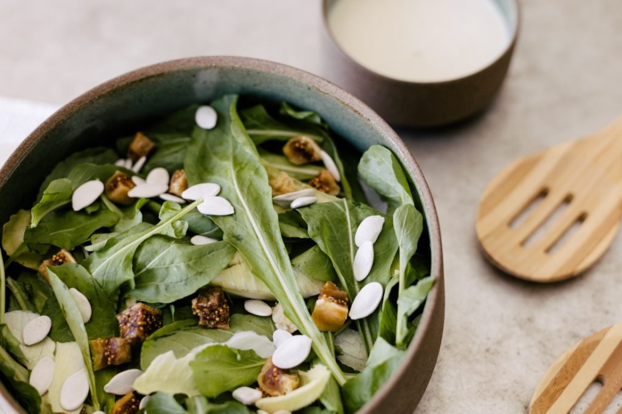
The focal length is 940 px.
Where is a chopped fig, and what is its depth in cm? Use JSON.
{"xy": [330, 308], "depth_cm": 42.6}
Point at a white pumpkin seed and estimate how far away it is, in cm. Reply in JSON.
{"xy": [251, 342], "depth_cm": 43.2}
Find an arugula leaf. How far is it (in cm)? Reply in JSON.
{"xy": [252, 214], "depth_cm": 45.7}
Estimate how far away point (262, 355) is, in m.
0.432
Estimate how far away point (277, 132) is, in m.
0.500
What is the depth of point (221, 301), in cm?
43.7
